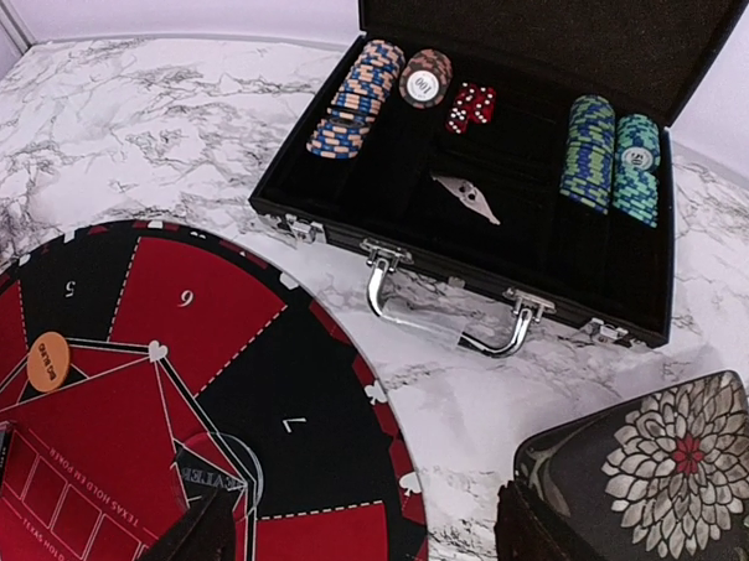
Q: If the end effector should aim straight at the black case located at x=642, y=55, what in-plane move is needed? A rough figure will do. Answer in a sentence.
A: It needs 23 cm right and 15 cm up.
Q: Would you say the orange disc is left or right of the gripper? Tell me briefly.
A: left
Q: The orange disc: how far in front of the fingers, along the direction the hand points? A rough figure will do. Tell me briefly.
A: Looks like 16 cm.
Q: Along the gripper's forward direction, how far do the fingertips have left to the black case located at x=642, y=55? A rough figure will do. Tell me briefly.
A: Looks like 25 cm.
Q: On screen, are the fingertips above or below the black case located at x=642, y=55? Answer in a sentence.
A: In the photo, the fingertips are below the black case located at x=642, y=55.
